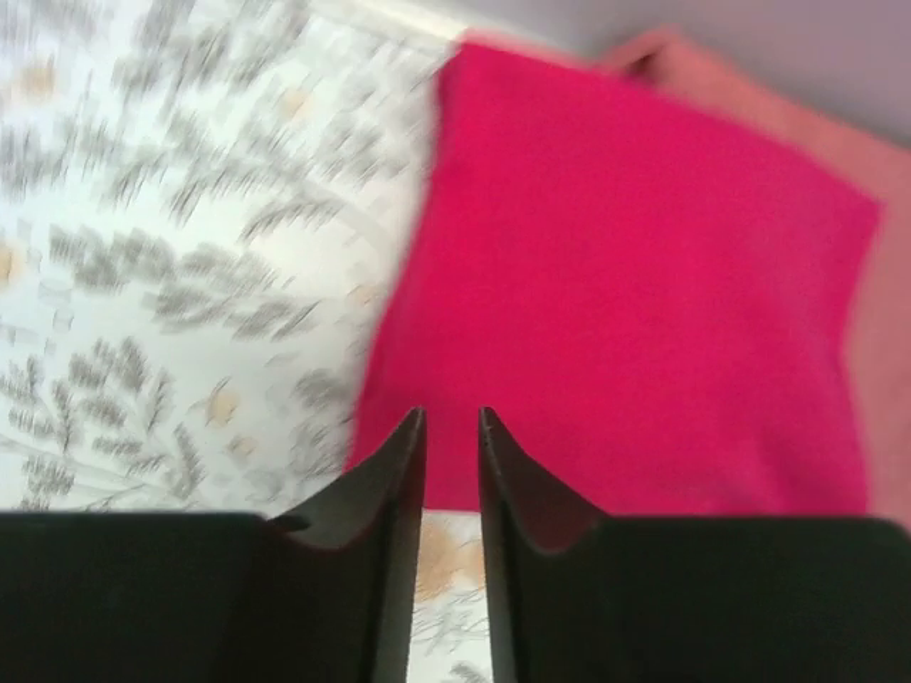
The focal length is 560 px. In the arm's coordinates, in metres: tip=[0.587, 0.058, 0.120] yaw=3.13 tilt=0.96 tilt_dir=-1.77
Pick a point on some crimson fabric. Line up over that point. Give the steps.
Crimson fabric: at (631, 273)
Spot straight below the gripper: (395, 404)
Gap right in the picture ≈ 0.095 m
Gap up in the picture ≈ 0.057 m
Picture right, in the arm's axes = (cos(yaw), sin(yaw)) = (cos(3.13), sin(3.13)) = (-1.000, 0.012)
Picture up, in the arm's axes = (-sin(yaw), cos(yaw)) = (-0.012, -1.000)
Move = gap right × picture right + gap up × picture up = 0.095 × (-1.000, 0.012) + 0.057 × (-0.012, -1.000) = (-0.096, -0.056) m
Goal = tip + move = (0.587, 0.058) + (-0.096, -0.056) = (0.491, 0.002) m
Distance to move = √((-0.096)² + (-0.056)²) = 0.111 m
Lined up before the move (within 0.02 m)? 0.111 ≥ 0.02, so no
